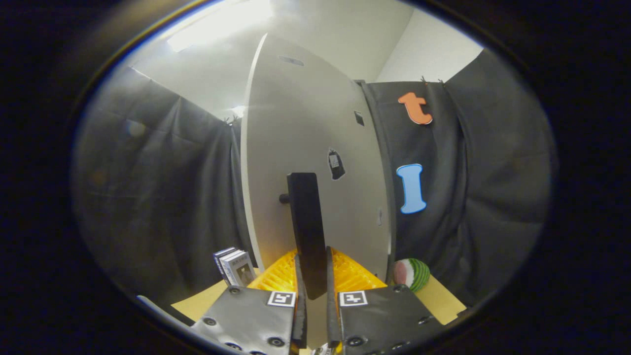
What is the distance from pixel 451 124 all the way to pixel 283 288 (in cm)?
118.1

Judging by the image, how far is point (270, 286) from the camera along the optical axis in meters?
0.078

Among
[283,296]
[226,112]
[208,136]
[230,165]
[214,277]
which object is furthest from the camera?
[226,112]

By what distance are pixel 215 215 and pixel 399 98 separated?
58.03 inches

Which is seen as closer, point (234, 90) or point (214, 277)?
point (214, 277)

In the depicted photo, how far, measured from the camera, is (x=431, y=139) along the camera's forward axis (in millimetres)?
783

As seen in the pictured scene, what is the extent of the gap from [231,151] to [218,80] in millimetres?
1458

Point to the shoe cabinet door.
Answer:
(300,148)

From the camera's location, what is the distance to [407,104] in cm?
81.6

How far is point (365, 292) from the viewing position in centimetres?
6.4

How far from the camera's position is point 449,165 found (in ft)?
2.457

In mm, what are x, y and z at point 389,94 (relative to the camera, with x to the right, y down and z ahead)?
(467, -686, 857)

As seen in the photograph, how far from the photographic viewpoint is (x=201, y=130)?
0.773m

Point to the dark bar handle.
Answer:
(306, 227)

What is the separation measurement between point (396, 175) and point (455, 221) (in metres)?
0.562

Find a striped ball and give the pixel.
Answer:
(412,273)

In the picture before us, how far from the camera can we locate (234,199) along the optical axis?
3.412 feet

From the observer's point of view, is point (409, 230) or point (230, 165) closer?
point (409, 230)

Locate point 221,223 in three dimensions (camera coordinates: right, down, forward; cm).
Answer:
(-64.0, 29.5, 88.1)

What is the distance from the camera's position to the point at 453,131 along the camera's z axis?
2.326ft
